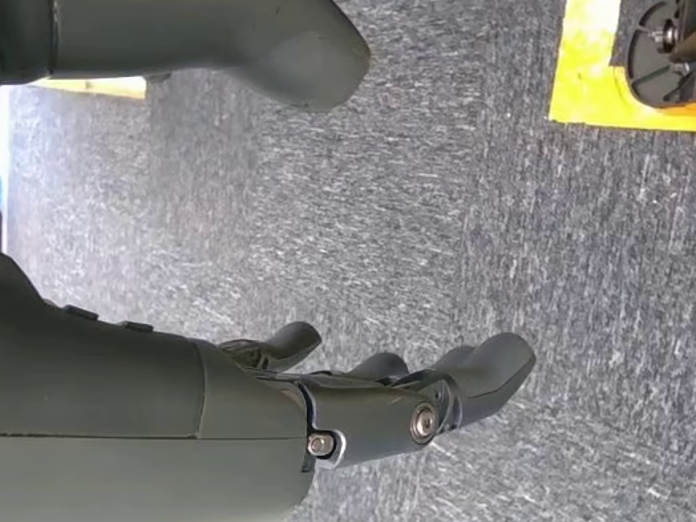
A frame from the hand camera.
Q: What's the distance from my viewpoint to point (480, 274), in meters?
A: 0.716 m
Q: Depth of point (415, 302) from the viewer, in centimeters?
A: 80.7 cm
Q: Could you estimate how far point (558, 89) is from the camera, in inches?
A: 24.5 in
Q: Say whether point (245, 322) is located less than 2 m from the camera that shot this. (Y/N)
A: Y
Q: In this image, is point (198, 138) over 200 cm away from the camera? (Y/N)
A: N
